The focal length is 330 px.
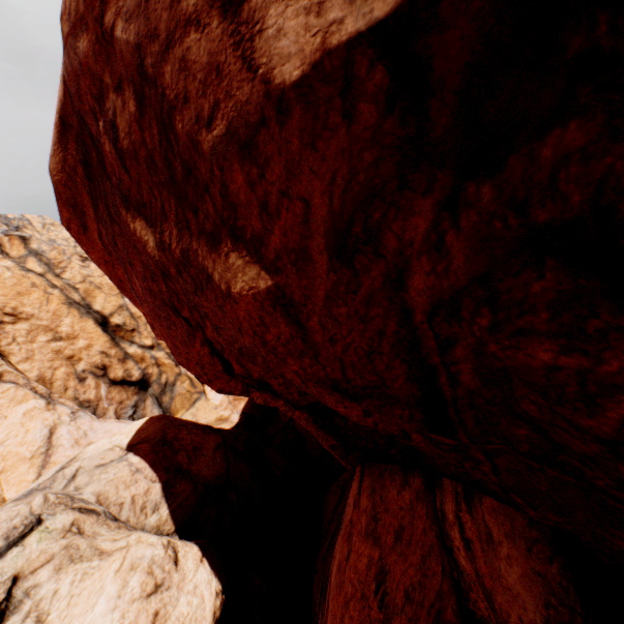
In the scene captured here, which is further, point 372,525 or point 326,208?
point 372,525

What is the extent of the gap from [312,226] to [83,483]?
1051 centimetres

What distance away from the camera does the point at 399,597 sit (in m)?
6.00

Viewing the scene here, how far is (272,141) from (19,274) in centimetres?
2558

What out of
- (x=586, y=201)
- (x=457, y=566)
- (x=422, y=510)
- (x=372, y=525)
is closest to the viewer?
(x=586, y=201)

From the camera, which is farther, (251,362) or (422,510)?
(422,510)

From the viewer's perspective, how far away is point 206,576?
8134 mm

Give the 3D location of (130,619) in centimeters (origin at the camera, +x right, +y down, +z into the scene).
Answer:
(-360, 610, 669)

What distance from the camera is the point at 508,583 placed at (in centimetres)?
470

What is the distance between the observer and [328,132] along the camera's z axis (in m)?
2.56

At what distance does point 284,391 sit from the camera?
6231mm

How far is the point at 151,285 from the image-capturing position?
18.3 ft

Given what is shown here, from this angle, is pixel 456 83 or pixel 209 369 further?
pixel 209 369

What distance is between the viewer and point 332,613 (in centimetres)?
717

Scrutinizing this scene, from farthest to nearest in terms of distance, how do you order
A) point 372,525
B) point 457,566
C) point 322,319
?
point 372,525, point 457,566, point 322,319

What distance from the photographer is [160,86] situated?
3.54m

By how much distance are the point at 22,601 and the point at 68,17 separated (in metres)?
10.1

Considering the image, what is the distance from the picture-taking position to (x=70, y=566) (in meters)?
7.14

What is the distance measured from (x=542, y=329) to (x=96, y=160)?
688cm

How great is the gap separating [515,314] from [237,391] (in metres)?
5.70

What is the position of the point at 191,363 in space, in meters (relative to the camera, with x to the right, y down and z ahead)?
(-2.46, 1.05, 6.78)

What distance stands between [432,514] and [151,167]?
7.44 meters

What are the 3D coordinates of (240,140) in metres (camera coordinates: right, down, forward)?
(-0.64, -1.54, 2.94)
